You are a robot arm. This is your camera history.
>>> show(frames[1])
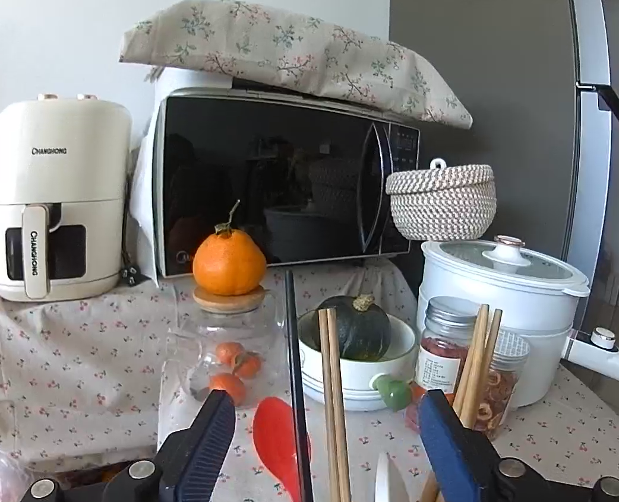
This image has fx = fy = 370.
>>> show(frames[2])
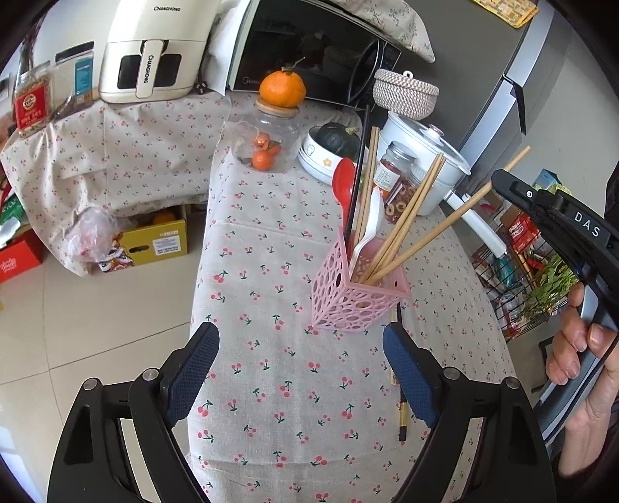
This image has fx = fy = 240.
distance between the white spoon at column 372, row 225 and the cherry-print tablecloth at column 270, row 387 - 0.190 m
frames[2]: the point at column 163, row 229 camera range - 0.506 m
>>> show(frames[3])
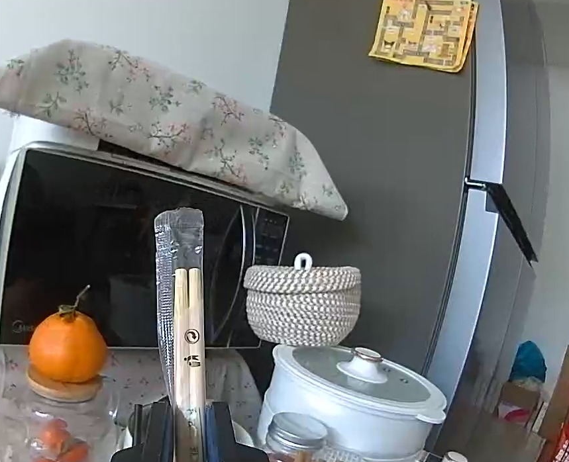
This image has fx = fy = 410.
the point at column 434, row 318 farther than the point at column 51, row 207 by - 0.274 m
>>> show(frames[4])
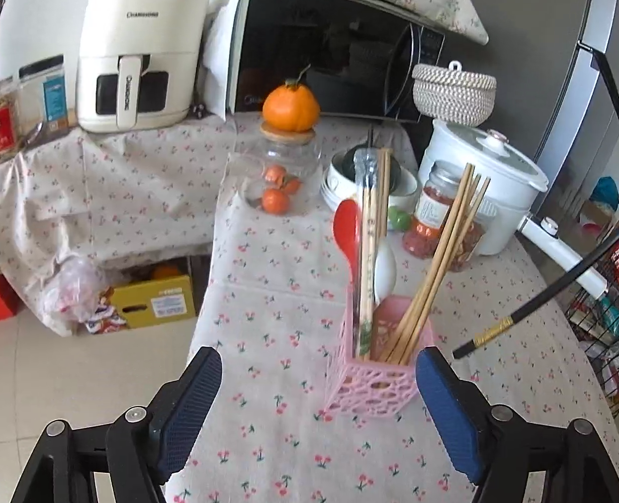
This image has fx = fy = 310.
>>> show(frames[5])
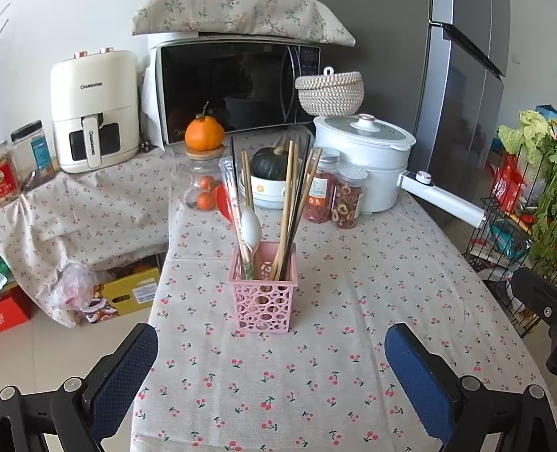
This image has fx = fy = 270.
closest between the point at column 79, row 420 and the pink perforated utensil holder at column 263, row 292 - The point at column 79, row 420
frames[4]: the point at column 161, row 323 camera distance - 0.630 m
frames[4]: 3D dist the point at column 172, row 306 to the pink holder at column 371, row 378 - 0.528 m
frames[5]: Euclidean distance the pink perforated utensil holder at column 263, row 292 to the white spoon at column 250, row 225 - 0.078 m
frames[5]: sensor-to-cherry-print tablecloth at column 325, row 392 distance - 0.273 m
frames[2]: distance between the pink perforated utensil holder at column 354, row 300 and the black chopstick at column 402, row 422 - 0.175 m
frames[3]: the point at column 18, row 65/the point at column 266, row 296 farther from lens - The point at column 266, row 296
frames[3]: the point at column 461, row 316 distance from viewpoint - 0.660 m
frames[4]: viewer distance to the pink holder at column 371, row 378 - 0.212 m
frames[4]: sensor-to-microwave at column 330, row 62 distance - 0.493 m
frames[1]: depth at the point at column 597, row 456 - 0.274 m
